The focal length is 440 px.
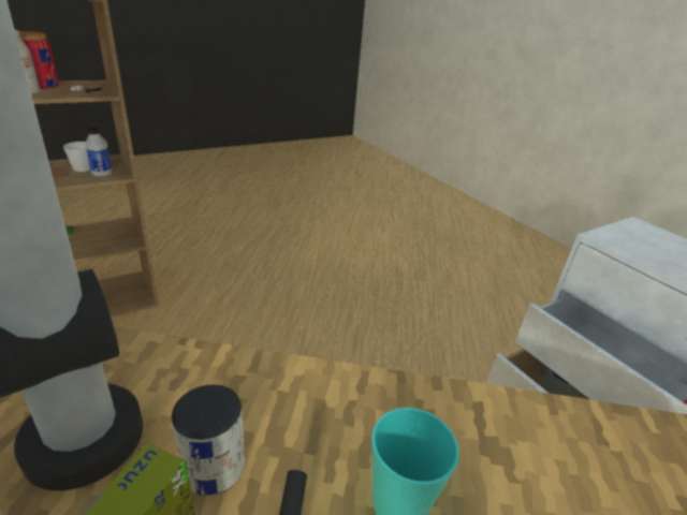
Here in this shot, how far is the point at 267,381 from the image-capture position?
66.5cm

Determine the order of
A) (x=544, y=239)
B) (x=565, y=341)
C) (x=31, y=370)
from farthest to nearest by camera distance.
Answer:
(x=544, y=239), (x=565, y=341), (x=31, y=370)

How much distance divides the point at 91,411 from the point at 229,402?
15.9cm

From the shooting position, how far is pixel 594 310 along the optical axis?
1163 millimetres

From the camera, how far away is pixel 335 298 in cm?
188.2

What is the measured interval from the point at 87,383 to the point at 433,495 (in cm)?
38.8

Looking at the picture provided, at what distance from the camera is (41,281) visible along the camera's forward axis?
1.256 ft

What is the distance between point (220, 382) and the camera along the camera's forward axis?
2.153 ft

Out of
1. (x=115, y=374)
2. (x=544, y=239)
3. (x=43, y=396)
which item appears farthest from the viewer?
(x=544, y=239)

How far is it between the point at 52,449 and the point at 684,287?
3.553 feet

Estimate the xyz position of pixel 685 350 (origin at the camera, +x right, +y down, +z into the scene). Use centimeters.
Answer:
(68.3, 18.6, 88.0)

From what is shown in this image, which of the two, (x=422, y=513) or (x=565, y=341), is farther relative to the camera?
(x=565, y=341)

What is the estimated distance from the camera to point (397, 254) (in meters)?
2.246

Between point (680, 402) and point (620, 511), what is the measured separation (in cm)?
38.7

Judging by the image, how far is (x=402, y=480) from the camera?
0.428 m

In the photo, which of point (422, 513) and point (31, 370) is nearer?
point (31, 370)

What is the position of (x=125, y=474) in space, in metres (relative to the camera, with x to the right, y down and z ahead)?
(-0.177, 0.176, 0.356)

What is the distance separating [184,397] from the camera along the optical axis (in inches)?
19.40

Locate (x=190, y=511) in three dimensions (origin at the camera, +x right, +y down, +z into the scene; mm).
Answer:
(-140, 233, 403)

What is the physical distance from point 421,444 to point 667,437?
1.306ft

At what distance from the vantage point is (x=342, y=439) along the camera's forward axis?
0.590 meters

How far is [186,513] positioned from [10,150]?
331 mm
